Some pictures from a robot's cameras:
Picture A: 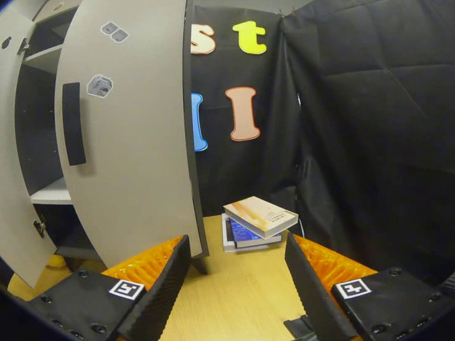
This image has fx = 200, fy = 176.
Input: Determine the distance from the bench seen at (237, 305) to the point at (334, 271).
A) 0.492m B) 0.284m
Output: A)
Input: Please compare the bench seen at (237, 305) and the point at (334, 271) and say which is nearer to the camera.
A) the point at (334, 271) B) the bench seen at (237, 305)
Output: A)
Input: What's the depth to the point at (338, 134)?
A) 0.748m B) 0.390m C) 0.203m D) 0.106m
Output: A)
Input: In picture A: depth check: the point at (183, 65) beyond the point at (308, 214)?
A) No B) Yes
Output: A)
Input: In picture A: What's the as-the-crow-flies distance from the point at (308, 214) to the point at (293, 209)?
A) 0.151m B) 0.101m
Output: B)
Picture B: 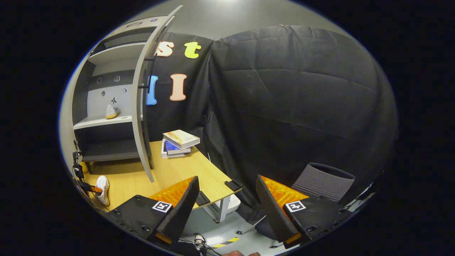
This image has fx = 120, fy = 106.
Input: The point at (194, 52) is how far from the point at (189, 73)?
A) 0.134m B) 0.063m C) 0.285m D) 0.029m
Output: C)
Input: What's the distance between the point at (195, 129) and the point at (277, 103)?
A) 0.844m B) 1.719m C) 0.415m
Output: A)
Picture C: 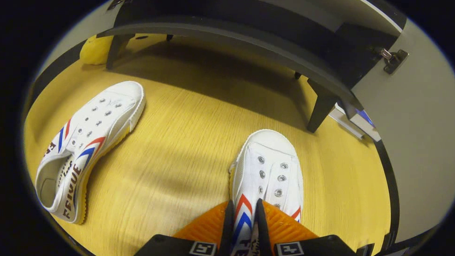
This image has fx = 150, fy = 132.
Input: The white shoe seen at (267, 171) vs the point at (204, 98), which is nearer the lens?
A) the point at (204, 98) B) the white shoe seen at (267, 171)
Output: B)
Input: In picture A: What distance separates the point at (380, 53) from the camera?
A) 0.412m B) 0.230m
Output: A)
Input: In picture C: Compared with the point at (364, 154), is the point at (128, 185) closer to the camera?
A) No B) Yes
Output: B)
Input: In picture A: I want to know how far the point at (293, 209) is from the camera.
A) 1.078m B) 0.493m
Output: A)
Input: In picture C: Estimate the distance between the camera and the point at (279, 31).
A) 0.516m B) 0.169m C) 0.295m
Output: C)
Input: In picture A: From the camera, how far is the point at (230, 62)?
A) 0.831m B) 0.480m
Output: A)
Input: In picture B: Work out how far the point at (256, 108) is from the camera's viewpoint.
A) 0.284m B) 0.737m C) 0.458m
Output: B)
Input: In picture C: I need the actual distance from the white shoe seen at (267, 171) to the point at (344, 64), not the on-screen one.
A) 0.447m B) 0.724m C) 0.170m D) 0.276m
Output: D)
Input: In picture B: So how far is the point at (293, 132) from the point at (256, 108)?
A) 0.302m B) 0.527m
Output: A)
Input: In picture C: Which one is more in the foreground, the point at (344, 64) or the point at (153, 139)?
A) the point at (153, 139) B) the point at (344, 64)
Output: A)
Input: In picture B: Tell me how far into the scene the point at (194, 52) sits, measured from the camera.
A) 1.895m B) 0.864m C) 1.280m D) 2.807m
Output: B)
